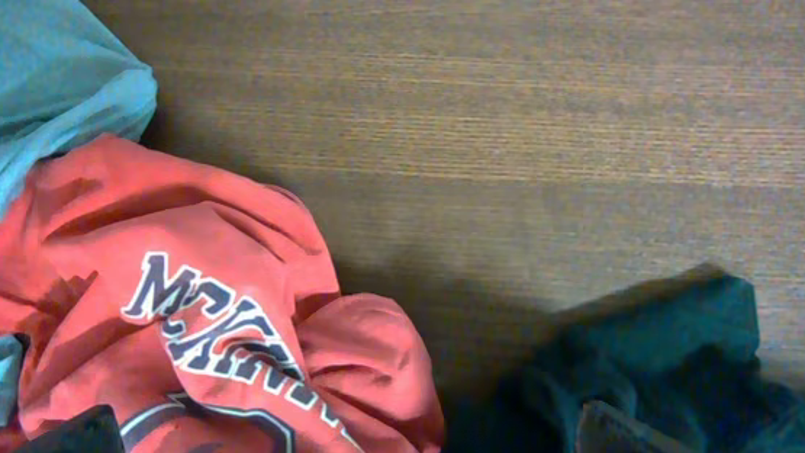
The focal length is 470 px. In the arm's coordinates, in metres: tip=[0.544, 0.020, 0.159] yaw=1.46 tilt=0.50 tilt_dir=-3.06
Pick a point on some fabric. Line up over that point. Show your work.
Fabric: at (153, 262)
Spot straight below the gripper: (376, 343)
Error right in the image ≈ -0.094 m
Error up in the image ≈ 0.036 m
Image right, in the arm's axes = (cos(yaw), sin(yaw)) = (cos(1.46), sin(1.46)) = (0.111, 0.994)
Image up, in the arm's axes = (-sin(yaw), cos(yaw)) = (-0.994, 0.111)
Move = error right × image right + error up × image up = -0.094 × (0.111, 0.994) + 0.036 × (-0.994, 0.111) = (-0.046, -0.089) m
New position = tip + move = (0.544, 0.020) + (-0.046, -0.089) = (0.498, -0.069) m
Length of the move = √((-0.046)² + (-0.089)²) = 0.100 m
Lined up before the move (within 0.02 m)? 0.100 ≥ 0.02, so no
